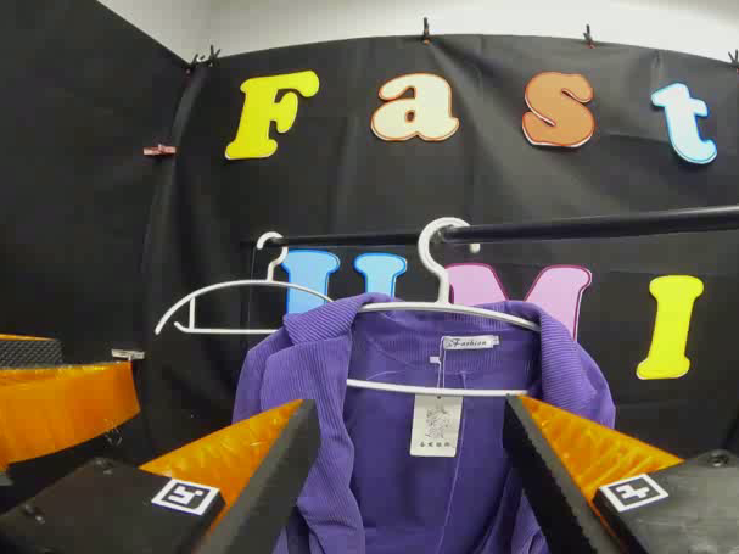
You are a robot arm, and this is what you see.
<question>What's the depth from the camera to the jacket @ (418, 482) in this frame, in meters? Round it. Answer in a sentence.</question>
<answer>In camera coordinates, the jacket @ (418, 482) has a depth of 0.37 m.</answer>
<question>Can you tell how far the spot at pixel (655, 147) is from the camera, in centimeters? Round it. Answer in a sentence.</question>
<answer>The z-distance from the camera to the spot at pixel (655, 147) is 76 cm.</answer>
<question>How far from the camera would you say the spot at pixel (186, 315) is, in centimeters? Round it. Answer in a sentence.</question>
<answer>Along the camera's viewing axis, the spot at pixel (186, 315) is 102 cm out.</answer>
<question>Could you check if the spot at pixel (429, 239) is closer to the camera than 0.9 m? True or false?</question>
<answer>true</answer>
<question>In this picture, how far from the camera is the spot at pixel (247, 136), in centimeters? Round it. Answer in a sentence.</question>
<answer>The range from the camera to the spot at pixel (247, 136) is 100 cm.</answer>
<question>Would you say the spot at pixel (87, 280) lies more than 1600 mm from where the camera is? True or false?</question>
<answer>false</answer>
